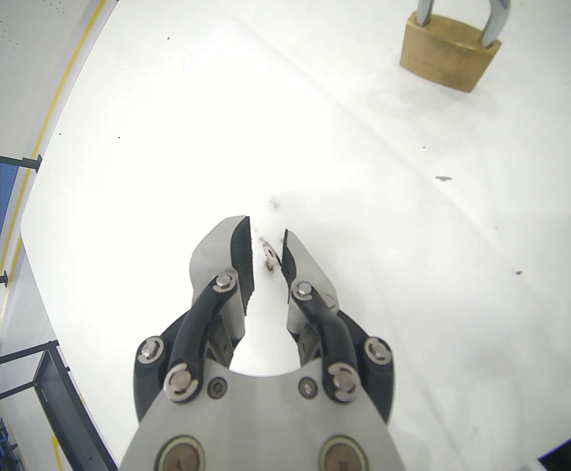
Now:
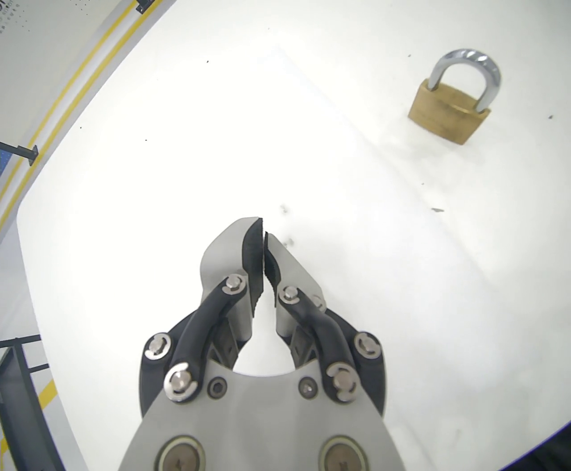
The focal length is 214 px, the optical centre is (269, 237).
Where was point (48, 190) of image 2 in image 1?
[42, 201]
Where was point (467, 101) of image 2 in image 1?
[470, 34]
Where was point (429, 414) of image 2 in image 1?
[439, 413]
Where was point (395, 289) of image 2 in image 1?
[395, 277]
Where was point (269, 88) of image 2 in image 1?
[235, 55]
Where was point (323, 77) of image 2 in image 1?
[295, 31]
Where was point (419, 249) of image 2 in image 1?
[422, 228]
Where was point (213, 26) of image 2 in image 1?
out of view
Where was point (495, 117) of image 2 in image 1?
[507, 51]
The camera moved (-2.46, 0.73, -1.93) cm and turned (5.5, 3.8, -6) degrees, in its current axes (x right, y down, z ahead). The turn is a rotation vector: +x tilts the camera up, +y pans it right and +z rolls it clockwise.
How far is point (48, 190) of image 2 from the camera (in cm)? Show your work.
In image 1: (42, 201)
Lens distortion: too large to triangulate
Estimated depth ≈ 31.7 cm
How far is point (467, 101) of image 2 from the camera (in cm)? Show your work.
In image 1: (470, 34)
Lens distortion: too large to triangulate
Estimated depth ≈ 11.8 cm
